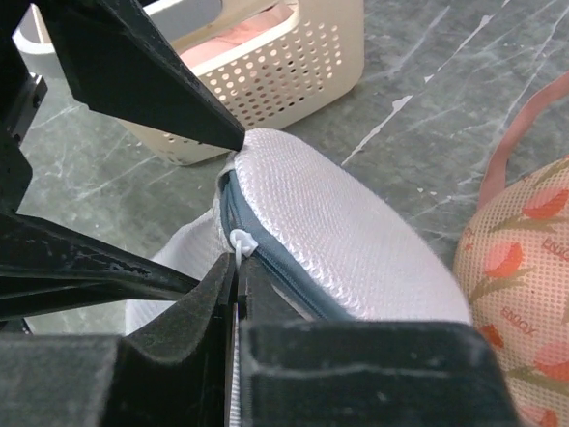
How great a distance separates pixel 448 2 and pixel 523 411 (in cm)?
38.0

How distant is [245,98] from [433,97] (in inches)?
7.10

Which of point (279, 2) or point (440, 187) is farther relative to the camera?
point (440, 187)

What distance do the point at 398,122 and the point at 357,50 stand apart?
0.076m

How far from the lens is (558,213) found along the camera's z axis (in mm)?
283

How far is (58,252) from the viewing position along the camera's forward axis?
0.109 metres

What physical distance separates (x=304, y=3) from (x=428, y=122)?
6.63 inches

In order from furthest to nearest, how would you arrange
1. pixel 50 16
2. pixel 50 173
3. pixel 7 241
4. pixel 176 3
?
1. pixel 50 173
2. pixel 176 3
3. pixel 50 16
4. pixel 7 241

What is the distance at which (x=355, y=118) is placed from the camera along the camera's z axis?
41.3 cm

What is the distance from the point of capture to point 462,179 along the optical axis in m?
0.369

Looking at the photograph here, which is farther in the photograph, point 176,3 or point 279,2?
point 279,2

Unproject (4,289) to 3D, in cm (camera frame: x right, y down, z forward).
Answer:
(-8.9, 2.4, 12.6)

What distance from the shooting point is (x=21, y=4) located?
0.127 meters

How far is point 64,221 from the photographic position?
0.448m

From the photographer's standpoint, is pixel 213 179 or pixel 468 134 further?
pixel 213 179

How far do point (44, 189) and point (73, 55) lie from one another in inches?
15.02

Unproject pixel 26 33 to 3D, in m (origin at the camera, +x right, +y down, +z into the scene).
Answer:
(-0.177, -0.124, 0.274)

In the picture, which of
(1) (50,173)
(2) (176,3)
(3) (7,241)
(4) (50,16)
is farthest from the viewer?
(1) (50,173)

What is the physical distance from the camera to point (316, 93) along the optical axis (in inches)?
15.32

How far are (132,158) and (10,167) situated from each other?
328 millimetres

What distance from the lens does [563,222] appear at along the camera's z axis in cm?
28.0

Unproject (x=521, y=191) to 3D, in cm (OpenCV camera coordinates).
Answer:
(16.8, -1.5, 30.9)

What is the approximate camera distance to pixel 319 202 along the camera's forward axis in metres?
0.178
